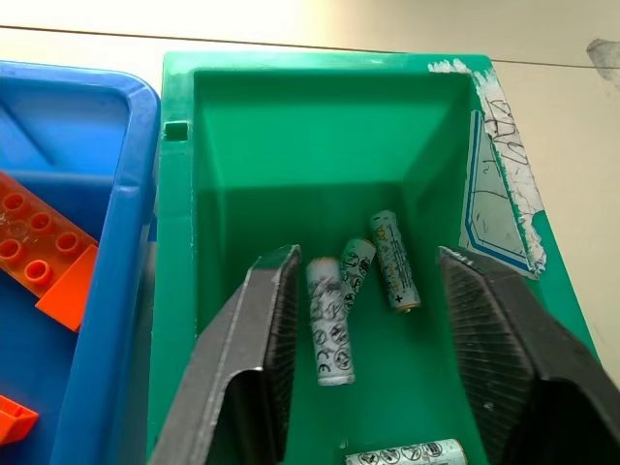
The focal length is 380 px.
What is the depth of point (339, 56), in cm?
14.6
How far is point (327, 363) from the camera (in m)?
0.162
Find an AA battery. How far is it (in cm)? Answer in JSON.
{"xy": [358, 254], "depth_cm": 19.2}
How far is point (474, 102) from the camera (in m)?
0.150
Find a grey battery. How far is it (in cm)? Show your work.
Position in the image: (403, 295)
Edge pixels: (379, 212), (408, 311)
Size in the image = sqrt((408 - 379)^2 + (311 - 212)^2) = 103 px
Real size: about 5.3 cm
Distance from the camera = focal length * real size / size in the image = 380 * 5.3 / 103 = 19.6 cm
